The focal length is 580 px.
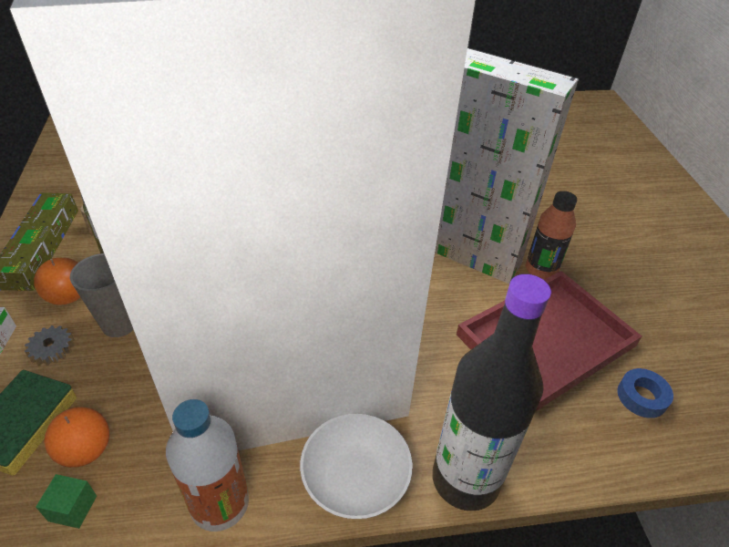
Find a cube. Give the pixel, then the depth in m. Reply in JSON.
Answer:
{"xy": [66, 500], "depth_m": 0.574}

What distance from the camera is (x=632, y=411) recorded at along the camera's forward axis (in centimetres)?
70.7

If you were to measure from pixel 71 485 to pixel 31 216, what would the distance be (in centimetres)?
46.4

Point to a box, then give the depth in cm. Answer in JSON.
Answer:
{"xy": [35, 240], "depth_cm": 83.8}

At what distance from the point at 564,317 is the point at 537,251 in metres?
0.103

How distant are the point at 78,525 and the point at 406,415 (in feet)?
1.196

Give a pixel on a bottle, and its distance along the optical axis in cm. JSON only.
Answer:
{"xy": [552, 236], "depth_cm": 81.0}

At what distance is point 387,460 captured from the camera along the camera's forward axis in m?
0.644

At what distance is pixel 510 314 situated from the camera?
439 mm

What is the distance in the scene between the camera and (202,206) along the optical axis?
415 mm

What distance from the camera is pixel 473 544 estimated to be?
4.172 ft

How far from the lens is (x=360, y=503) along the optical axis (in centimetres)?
61.2

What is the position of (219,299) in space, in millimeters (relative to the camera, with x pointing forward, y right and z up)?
(483, -121, -22)

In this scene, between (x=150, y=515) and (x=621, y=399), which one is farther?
(x=621, y=399)

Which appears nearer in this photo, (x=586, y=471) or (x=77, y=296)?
(x=586, y=471)

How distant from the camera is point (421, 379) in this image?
28.82 inches

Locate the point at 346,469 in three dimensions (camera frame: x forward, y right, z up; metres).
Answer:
(0.640, -0.020, -0.215)

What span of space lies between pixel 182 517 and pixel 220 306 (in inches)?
10.19

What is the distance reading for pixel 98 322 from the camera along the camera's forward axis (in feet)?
2.433
